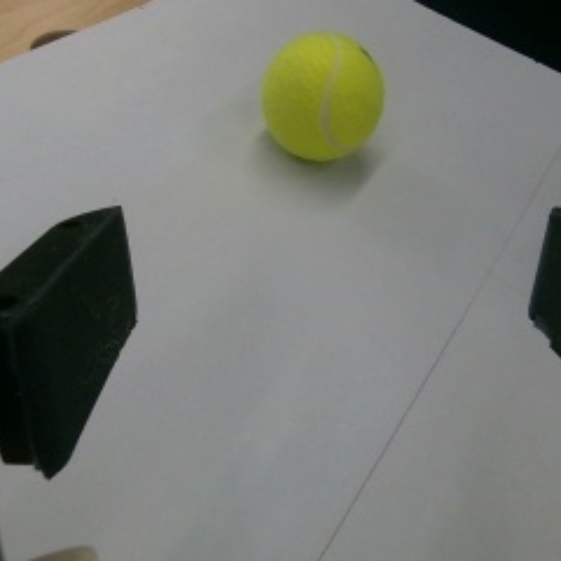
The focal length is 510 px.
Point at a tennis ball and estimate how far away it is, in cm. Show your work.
Pixel: (323, 80)
Endpoints: (323, 33), (323, 160)
Size in the image = 160 − 33 = 127 px
True size ≈ 6.2 cm
Depth = focal length × true size ÷ size in the image = 510 × 6.2 ÷ 127 = 24.9 cm
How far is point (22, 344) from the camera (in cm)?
6.8
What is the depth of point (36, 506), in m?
0.168
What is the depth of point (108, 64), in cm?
31.8
